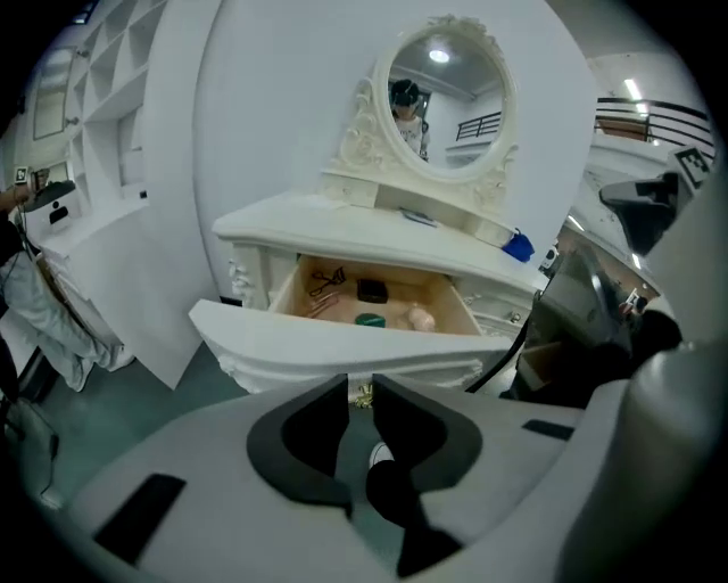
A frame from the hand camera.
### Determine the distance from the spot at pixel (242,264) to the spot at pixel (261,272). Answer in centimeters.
About 3.9 cm.

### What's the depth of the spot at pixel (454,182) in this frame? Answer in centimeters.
About 52.9 cm.

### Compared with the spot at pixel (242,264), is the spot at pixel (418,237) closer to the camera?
No.

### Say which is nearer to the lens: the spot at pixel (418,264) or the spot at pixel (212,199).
The spot at pixel (418,264).

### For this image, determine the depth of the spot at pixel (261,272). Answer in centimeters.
About 31.4 cm.

